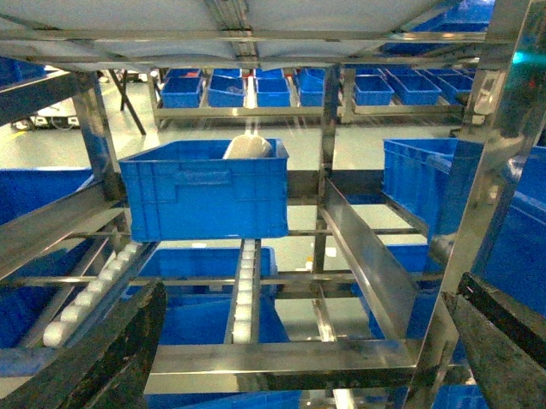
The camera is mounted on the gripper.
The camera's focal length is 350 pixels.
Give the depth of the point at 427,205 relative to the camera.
Roughly 78 centimetres
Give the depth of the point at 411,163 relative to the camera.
Roughly 85 centimetres
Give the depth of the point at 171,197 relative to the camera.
Roughly 66 centimetres
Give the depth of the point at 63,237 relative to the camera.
Roughly 79 centimetres
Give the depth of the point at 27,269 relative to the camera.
Roughly 76 centimetres
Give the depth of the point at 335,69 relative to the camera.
Roughly 93 centimetres
